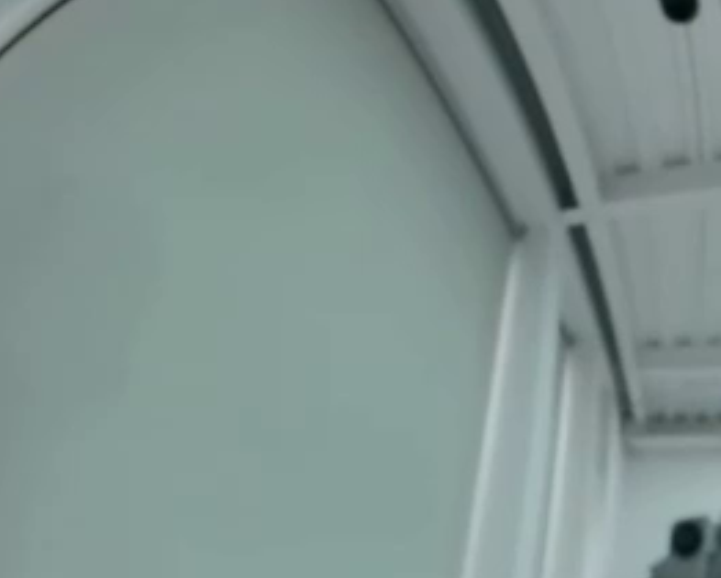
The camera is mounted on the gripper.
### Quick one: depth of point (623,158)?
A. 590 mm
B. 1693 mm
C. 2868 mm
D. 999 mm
B. 1693 mm

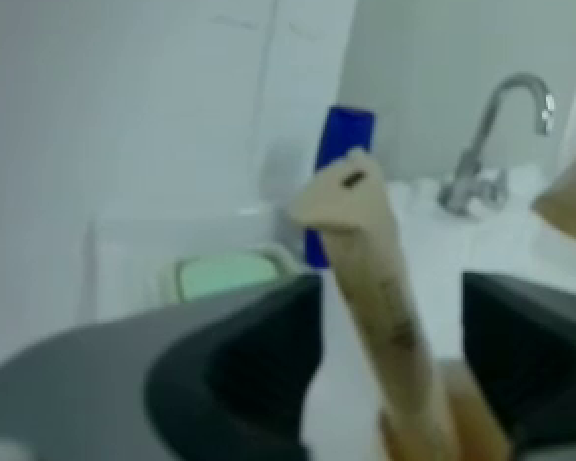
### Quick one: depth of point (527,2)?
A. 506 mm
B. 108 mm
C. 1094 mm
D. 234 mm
A. 506 mm

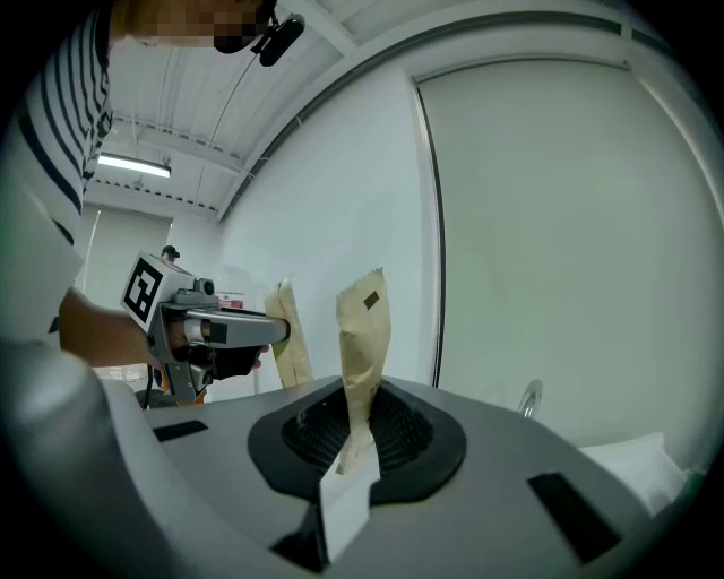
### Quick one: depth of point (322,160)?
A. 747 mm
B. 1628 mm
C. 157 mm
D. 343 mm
A. 747 mm

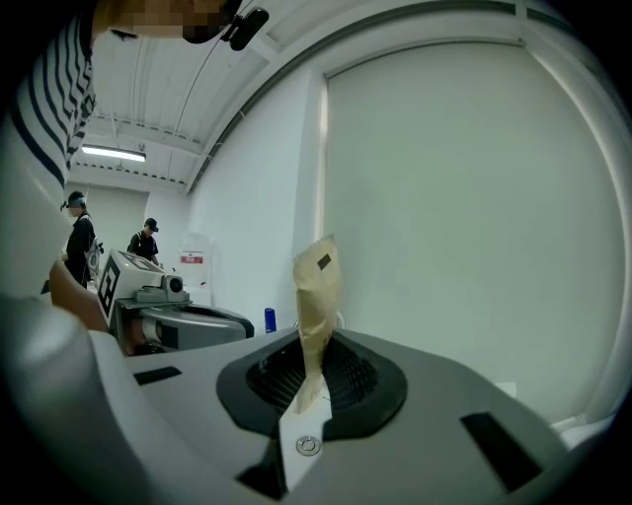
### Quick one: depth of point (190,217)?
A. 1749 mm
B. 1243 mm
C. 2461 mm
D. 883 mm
C. 2461 mm

